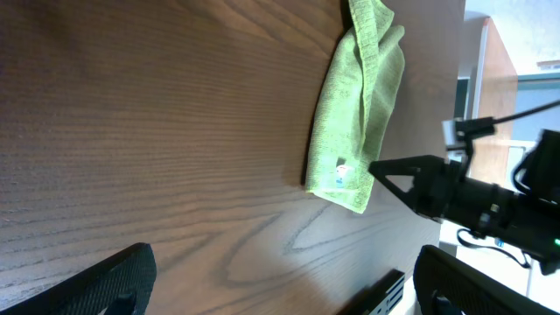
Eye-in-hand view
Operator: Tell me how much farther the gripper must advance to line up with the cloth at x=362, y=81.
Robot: It's 32.4 cm.
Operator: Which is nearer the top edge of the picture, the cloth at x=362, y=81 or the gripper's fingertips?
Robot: The cloth at x=362, y=81 is closer to the top edge than the gripper's fingertips.
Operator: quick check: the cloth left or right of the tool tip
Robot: Right!
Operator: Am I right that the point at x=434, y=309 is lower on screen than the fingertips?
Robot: Yes.
